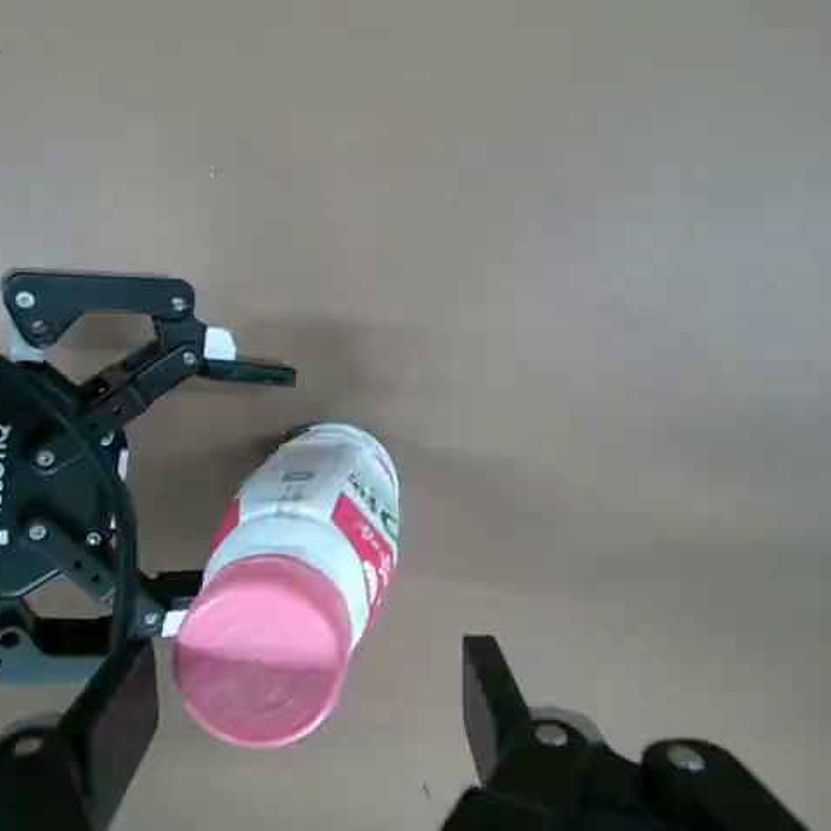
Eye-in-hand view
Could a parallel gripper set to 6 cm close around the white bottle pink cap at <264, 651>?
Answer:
yes
